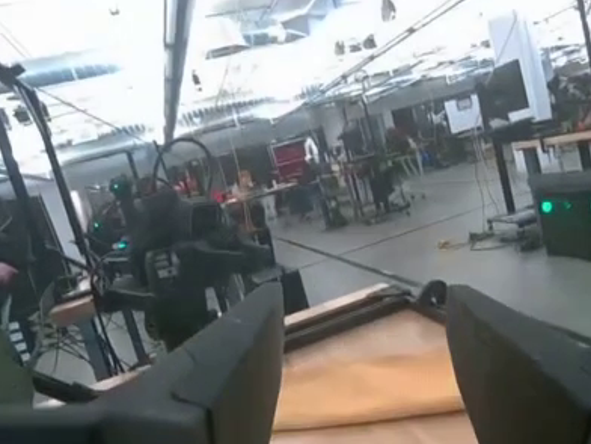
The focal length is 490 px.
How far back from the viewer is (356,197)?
6110 millimetres

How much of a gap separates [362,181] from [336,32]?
183.3 cm

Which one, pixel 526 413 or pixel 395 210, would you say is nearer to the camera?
pixel 526 413

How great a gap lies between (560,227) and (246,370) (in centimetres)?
449.6

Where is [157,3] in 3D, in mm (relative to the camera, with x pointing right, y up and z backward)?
(-1464, 2332, -5352)

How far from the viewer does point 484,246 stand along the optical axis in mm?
4880

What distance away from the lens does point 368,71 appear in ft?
19.64

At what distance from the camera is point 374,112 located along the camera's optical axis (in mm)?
6042

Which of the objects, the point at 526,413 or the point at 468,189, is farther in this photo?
the point at 468,189

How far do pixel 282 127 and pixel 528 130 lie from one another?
9.188 feet

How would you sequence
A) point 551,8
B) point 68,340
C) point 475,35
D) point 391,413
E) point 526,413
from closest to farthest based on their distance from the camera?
1. point 526,413
2. point 391,413
3. point 68,340
4. point 551,8
5. point 475,35

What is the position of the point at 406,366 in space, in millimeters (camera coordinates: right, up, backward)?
(134, -173, -576)

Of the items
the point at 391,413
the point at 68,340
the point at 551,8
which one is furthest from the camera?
the point at 551,8

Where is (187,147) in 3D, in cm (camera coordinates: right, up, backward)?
(-119.6, 83.7, -558.3)

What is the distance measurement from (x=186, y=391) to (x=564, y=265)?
4.38 metres

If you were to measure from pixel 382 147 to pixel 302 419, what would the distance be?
5750 mm

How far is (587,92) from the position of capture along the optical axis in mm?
4330

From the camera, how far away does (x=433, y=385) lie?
20.41 inches

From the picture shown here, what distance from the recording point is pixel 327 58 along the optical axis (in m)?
5.98

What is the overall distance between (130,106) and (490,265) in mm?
4253

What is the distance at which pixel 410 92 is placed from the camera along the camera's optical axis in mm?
5976

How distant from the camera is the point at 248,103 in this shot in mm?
5963
